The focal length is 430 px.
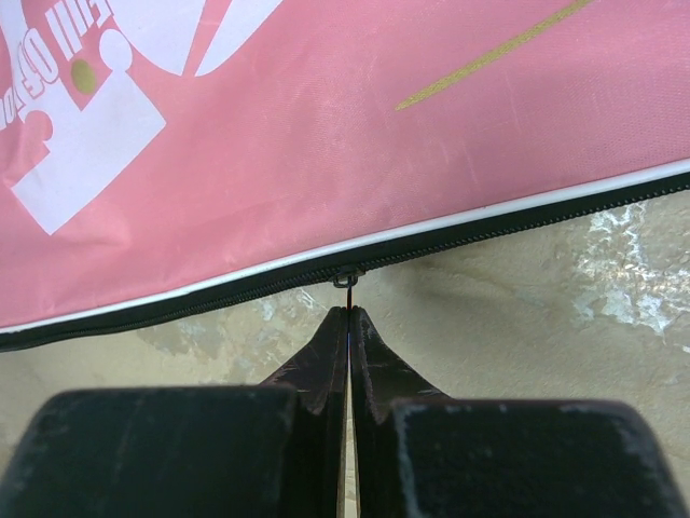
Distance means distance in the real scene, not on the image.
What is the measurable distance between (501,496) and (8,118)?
222 millimetres

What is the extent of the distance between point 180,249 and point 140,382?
0.412 ft

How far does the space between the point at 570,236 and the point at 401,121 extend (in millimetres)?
69

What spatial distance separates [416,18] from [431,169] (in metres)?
0.044

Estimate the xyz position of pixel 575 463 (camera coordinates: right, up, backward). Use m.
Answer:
(0.016, -0.014, -0.030)

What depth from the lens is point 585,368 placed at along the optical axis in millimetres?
154

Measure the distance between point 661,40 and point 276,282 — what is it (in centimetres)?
13.9

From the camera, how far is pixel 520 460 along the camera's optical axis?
0.099ft

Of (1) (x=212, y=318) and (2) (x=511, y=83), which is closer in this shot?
(2) (x=511, y=83)

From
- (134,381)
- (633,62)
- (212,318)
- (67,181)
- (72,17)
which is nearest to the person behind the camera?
(633,62)

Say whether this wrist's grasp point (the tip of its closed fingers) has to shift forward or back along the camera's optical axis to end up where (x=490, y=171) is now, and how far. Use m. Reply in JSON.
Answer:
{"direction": "back", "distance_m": 0.022}

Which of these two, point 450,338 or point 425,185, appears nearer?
point 425,185

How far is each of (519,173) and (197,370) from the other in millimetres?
187

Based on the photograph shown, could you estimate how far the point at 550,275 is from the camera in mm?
148

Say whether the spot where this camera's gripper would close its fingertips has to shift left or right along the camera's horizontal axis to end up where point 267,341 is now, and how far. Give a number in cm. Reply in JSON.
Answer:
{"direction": "left", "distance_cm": 4.0}

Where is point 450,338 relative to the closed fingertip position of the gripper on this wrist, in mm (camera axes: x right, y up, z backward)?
(40, -11, -20)

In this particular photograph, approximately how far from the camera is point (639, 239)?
0.135 meters

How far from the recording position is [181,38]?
14.1 cm

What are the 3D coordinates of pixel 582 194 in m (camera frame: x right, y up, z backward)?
(0.068, 0.021, -0.124)

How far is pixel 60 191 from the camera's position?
175 millimetres

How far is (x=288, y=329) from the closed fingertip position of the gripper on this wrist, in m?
0.057

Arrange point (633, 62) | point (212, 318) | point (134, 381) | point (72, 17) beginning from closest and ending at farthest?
point (633, 62) → point (72, 17) → point (212, 318) → point (134, 381)

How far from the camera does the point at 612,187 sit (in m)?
0.122

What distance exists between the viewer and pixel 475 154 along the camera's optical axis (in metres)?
0.127

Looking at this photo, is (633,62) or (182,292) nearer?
(633,62)

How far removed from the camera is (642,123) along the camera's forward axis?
11.6 cm

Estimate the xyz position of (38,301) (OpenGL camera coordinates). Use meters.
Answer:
(-0.150, -0.017, -0.199)
